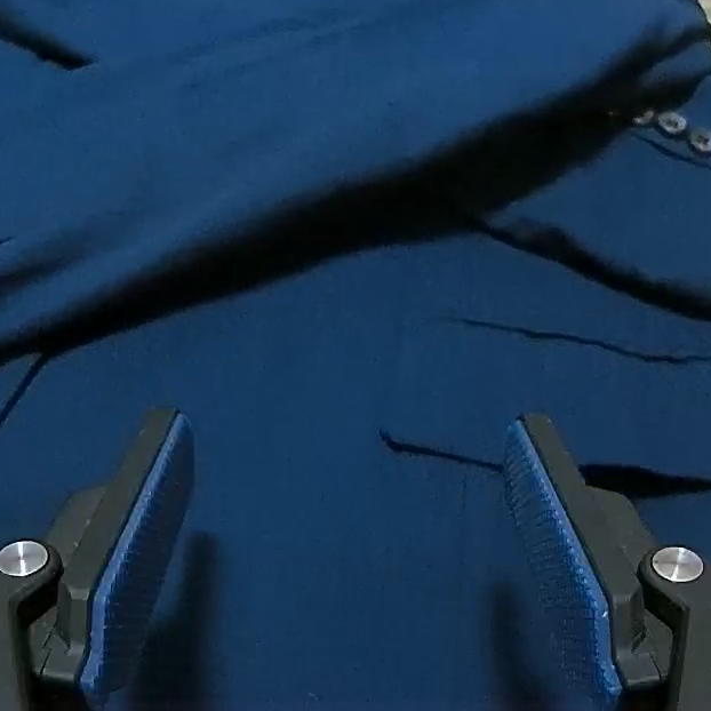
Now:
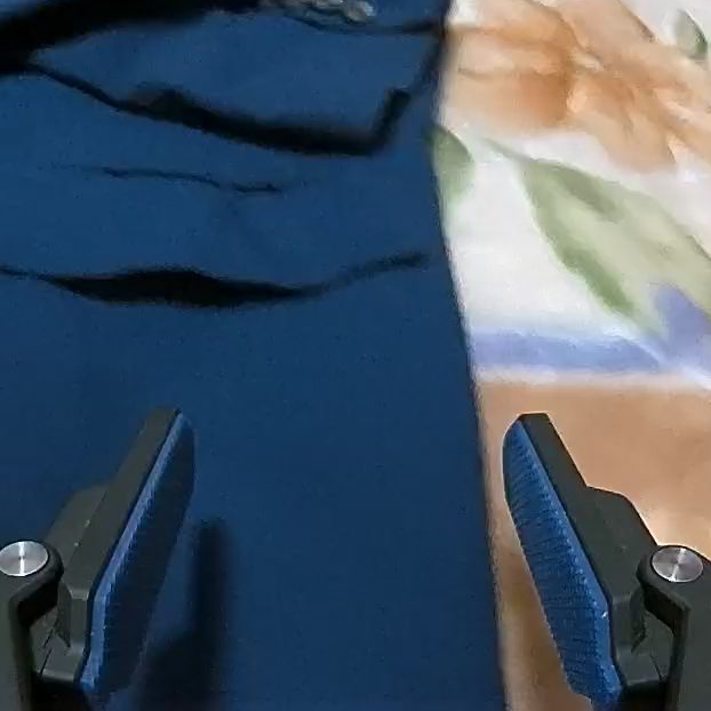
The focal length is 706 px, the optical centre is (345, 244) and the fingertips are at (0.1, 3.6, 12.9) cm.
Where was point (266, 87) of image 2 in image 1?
[648, 239]
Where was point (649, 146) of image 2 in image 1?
out of view
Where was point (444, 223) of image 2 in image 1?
out of view
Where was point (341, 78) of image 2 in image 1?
out of view
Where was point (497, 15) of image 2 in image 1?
out of view
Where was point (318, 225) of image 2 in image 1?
out of view
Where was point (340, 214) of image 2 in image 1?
out of view
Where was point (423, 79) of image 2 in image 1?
out of view
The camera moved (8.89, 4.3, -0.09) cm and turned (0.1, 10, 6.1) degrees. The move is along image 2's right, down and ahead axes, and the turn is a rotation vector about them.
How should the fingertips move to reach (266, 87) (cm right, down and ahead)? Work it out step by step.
In image 1: (648, 239)
Lens distortion: too large to triangulate
Estimated depth ~ 23.6 cm
Right of the camera ~ -2.7 cm
Down from the camera ~ -5.4 cm
Offset = (right, down, depth) - fingertips = (-2.7, -5.4, 23.6) - (0.1, 3.6, 12.9) = (-2.8, -9.0, 10.7) cm
Between the fingers? no
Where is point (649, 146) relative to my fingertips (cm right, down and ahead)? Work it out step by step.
In image 1: out of view, so can't triangulate
Estimated depth ~ 26.6 cm
Right of the camera ~ 12.4 cm
Down from the camera ~ -4.0 cm
Offset = (right, down, depth) - fingertips = (12.4, -4.0, 26.6) - (0.1, 3.6, 12.9) = (12.3, -7.6, 13.7) cm
Between the fingers? no
